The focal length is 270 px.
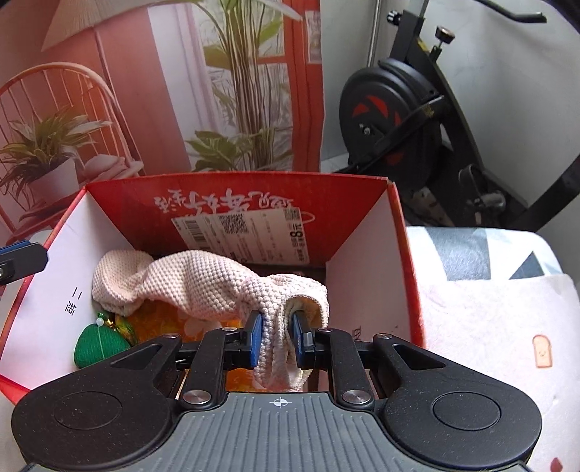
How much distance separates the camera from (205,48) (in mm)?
433

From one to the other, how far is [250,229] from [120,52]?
47.8 centimetres

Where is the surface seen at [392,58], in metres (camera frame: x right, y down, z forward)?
(0.351, -0.592, 0.611)

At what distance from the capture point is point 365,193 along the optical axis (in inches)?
8.06

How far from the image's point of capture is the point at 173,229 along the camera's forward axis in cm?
27.1

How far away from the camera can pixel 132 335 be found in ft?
0.732

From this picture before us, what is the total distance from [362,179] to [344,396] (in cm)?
17.3

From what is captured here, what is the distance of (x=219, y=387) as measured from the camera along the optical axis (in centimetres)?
6.1

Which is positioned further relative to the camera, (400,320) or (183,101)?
(183,101)

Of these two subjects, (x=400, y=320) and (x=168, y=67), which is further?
(x=168, y=67)

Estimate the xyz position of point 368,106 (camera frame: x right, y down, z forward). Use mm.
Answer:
(317, -509, 802)

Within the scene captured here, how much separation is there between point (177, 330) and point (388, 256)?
199 mm

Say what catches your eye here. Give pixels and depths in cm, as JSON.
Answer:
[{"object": "cream knitted cloth", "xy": [203, 287], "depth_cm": 17.6}, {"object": "red cardboard box", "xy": [406, 261], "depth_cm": 15.1}]

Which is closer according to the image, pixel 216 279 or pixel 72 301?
pixel 216 279

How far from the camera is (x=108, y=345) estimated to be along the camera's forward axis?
0.194 m

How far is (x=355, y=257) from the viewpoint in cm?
22.1

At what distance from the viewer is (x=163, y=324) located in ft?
0.799

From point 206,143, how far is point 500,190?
76.4 centimetres
